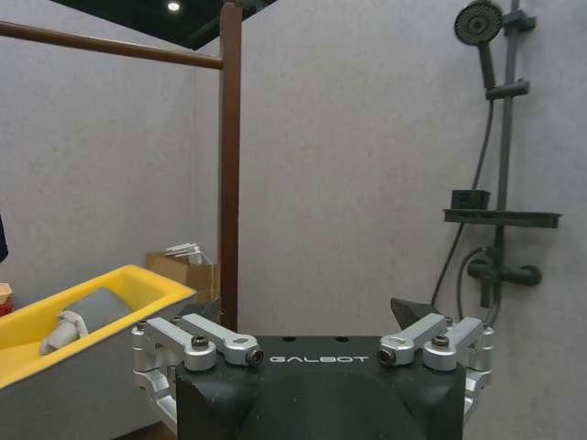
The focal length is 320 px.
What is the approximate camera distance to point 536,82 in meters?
0.869

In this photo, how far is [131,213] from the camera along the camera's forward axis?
1.727 meters

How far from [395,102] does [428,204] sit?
15.54 inches

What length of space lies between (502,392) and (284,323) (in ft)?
3.005

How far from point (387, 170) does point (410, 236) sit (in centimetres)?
25.9

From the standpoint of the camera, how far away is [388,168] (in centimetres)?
118.2

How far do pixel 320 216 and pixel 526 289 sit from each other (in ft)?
2.531

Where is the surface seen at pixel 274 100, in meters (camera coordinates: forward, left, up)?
(1.622, 0.089, 0.545)

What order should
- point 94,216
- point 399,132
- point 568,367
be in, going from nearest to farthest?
point 568,367
point 399,132
point 94,216

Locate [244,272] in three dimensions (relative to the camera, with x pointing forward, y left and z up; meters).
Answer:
(1.767, 0.264, -0.363)

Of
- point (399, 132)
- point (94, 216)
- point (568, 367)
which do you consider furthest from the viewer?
point (94, 216)

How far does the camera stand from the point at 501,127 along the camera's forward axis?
0.926 metres

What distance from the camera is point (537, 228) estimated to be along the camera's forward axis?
2.843 feet

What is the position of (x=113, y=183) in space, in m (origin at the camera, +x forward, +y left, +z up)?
(1.684, 0.952, 0.125)

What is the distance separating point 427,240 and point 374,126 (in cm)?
47.2

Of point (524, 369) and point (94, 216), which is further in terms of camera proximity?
point (94, 216)

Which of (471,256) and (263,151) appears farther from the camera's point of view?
(263,151)

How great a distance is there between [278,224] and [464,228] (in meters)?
0.855

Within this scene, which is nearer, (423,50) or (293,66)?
(423,50)

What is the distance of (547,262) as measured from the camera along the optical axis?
0.850 m

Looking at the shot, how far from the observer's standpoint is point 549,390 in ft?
2.779

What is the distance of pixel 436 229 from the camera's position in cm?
105.9

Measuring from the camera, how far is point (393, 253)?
3.836 ft
